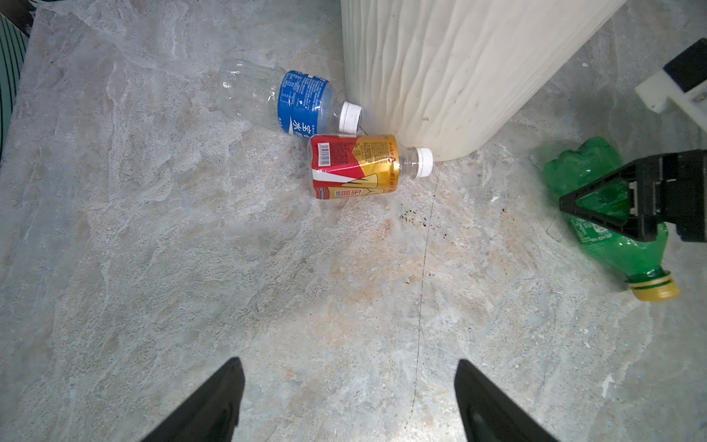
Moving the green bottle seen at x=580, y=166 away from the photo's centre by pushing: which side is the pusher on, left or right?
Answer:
left
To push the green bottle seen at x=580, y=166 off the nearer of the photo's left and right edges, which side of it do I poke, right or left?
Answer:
left
